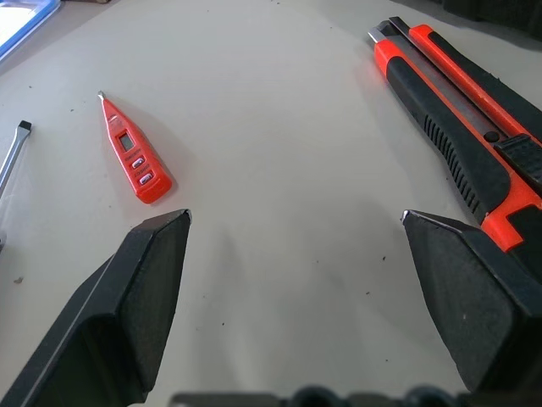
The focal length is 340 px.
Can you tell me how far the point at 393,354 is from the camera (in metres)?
0.094

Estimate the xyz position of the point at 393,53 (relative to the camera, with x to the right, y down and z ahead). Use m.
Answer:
(0.057, -0.069, 0.152)

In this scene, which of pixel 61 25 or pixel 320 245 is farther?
pixel 61 25

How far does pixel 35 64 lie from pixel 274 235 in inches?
9.25

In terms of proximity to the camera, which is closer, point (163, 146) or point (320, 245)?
point (320, 245)

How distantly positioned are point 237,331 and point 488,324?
7.3 cm

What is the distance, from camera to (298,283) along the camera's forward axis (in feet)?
0.371

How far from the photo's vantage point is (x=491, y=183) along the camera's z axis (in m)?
0.108

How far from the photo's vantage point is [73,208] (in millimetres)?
158

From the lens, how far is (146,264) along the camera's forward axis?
69mm

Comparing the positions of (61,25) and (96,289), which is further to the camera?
(61,25)

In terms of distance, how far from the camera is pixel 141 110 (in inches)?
7.03

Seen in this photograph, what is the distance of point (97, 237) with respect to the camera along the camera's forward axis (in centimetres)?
14.6

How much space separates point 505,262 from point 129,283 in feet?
0.239

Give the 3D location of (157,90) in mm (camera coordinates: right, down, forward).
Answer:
(-63, -64, 185)

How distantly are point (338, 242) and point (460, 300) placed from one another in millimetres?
48

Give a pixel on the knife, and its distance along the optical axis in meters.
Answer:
(457,127), 0.123 meters

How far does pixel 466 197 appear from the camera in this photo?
0.114 metres
